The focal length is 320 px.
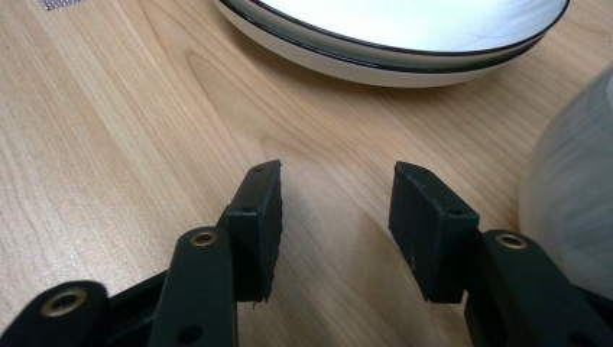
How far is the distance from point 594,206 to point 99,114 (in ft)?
0.51

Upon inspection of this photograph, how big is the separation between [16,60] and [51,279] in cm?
9.9

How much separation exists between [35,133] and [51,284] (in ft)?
0.19

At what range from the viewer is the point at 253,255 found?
0.227 ft

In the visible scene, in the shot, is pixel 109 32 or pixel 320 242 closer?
pixel 320 242

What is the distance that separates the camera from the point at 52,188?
0.347 feet

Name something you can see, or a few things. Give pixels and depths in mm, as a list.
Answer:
- large plate (391, 29): 158 mm

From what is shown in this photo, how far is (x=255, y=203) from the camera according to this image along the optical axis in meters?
0.07

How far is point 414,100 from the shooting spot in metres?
0.15

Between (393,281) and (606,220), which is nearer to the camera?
(606,220)

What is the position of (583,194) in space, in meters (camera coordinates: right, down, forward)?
(0.059, 0.005, 0.067)

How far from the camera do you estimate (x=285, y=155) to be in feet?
0.41

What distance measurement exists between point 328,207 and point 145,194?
65mm

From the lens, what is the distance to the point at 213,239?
65mm

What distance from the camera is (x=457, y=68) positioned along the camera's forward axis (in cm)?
11.2

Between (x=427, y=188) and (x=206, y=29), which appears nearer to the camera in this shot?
(x=427, y=188)

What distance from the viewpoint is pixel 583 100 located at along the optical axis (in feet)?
0.26

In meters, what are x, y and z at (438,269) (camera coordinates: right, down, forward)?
(0.030, 0.022, 0.071)
